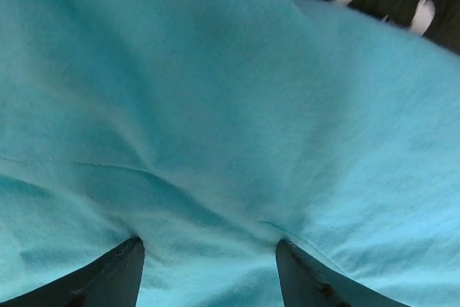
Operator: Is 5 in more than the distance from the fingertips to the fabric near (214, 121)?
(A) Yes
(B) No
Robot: (A) Yes
